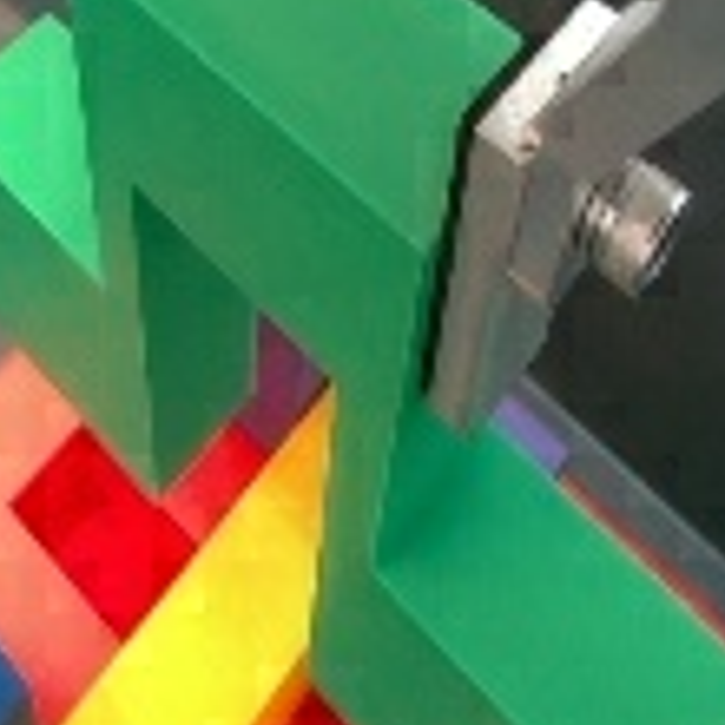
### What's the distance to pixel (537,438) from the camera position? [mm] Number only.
291

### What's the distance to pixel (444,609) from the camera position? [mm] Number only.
162

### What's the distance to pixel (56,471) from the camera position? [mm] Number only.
349

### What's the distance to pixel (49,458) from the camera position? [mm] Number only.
328

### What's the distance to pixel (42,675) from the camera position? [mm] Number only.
293

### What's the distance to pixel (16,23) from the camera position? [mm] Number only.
485

